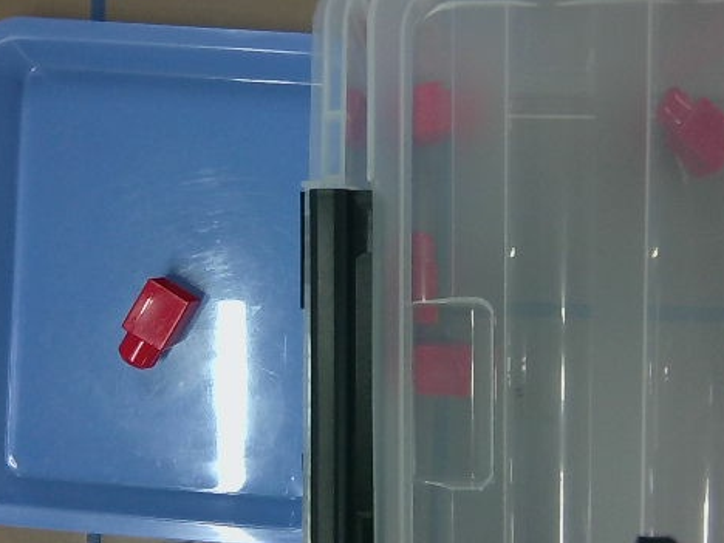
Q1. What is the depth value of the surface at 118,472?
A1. 485 millimeters

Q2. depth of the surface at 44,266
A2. 485 millimeters

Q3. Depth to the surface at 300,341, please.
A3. 479 millimeters

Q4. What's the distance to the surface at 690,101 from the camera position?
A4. 343 millimeters

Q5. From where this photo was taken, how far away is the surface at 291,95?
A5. 479 millimeters

